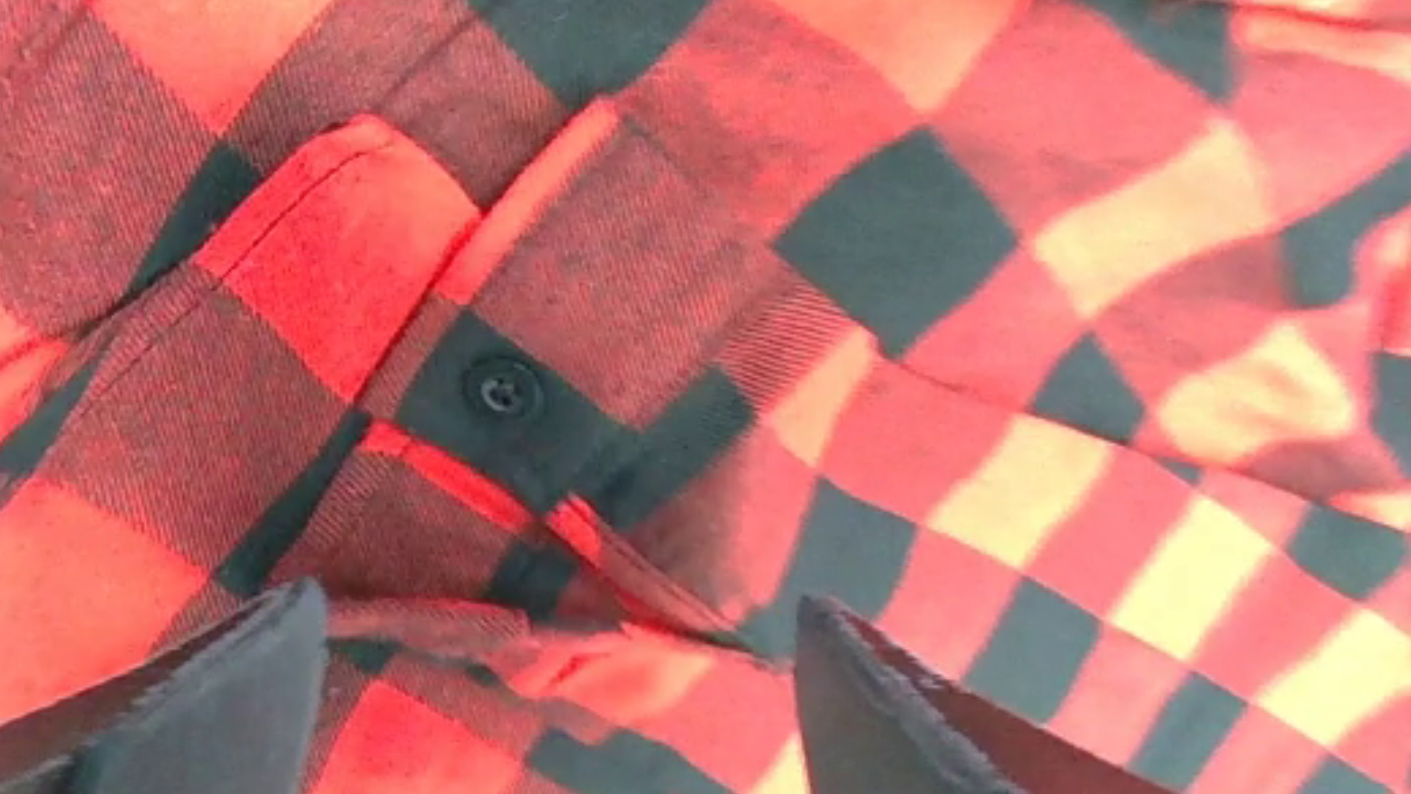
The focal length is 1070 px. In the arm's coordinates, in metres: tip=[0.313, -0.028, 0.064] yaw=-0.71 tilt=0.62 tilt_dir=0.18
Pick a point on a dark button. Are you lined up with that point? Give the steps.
Dark button: at (501, 384)
Going straight down, the gripper lands at: (466, 497)
Error right in the picture ≈ 0.007 m
Error up in the picture ≈ 0.019 m
Picture right, in the arm's axes = (cos(yaw), sin(yaw)) = (cos(-0.71), sin(-0.71)) = (0.758, -0.652)
Picture up, in the arm's axes = (-sin(yaw), cos(yaw)) = (0.652, 0.758)
Move = error right × picture right + error up × picture up = 0.007 × (0.758, -0.652) + 0.019 × (0.652, 0.758) = (0.018, 0.010) m
Target = tip + move = (0.313, -0.028) + (0.018, 0.010) = (0.331, -0.018) m
Distance to move = √(0.018² + 0.010²) = 0.021 m
Lined up (within 0.02 m)? 0.021 ≥ 0.02, so no
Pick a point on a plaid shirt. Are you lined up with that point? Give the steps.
Plaid shirt: at (585, 246)
Going straight down, the gripper lands at: (466, 497)
Error right in the picture ≈ 0.021 m
Error up in the picture ≈ 0.042 m
Picture right, in the arm's axes = (cos(yaw), sin(yaw)) = (cos(-0.71), sin(-0.71)) = (0.758, -0.652)
Picture up, in the arm's axes = (-sin(yaw), cos(yaw)) = (0.652, 0.758)
Move = error right × picture right + error up × picture up = 0.021 × (0.758, -0.652) + 0.042 × (0.652, 0.758) = (0.043, 0.018) m
Target = tip + move = (0.313, -0.028) + (0.043, 0.018) = (0.356, -0.010) m
Distance to move = √(0.043² + 0.018²) = 0.047 m
Lined up (within 0.02 m)? 0.047 ≥ 0.02, so no
